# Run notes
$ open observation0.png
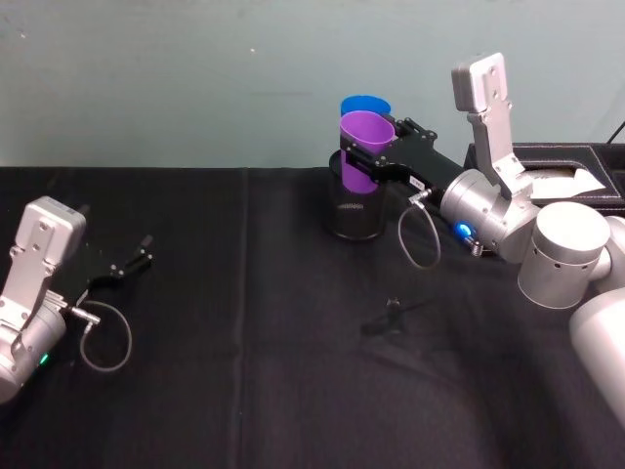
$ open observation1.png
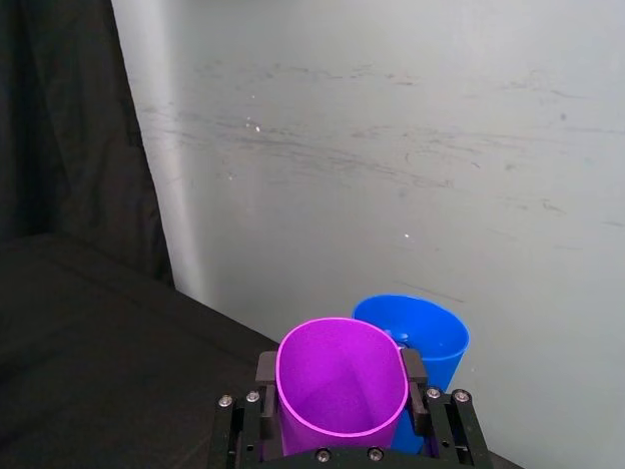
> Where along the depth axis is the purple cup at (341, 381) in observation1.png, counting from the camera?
17.3cm.
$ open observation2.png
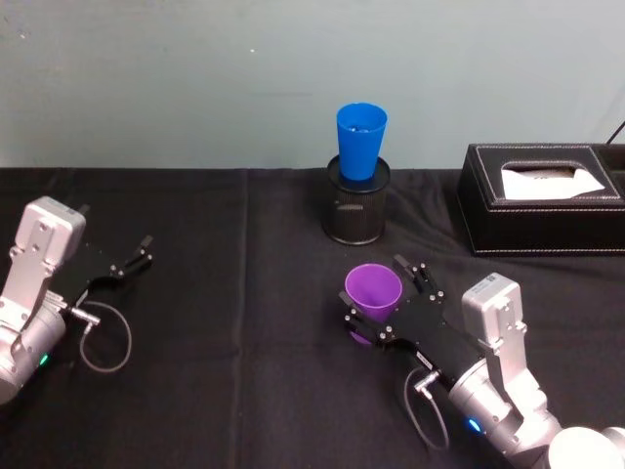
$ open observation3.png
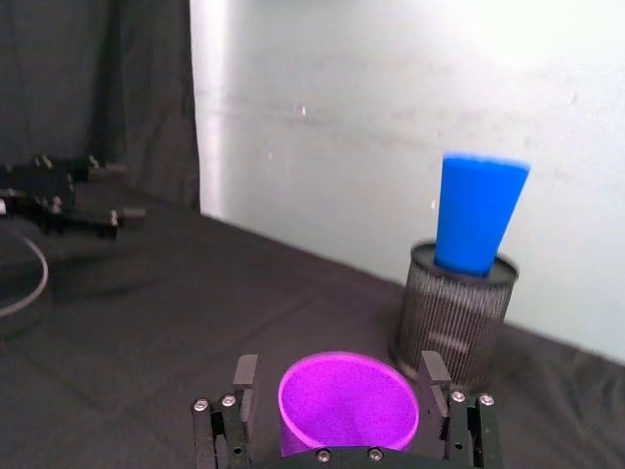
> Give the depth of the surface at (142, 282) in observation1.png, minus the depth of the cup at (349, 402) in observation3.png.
36.9cm.
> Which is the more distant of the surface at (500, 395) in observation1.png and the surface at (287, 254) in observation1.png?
The surface at (287, 254) in observation1.png.
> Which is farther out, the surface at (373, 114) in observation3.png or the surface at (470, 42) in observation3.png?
The surface at (373, 114) in observation3.png.
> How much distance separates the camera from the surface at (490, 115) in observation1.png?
51.6cm.
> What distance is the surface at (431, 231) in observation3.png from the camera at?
75.9cm.
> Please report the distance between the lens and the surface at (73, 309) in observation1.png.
51.9cm.
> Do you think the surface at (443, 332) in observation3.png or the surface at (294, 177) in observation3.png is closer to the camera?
The surface at (443, 332) in observation3.png.
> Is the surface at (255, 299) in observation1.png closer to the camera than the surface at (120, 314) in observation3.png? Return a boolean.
False
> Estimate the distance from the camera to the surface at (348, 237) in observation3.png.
86.5cm.
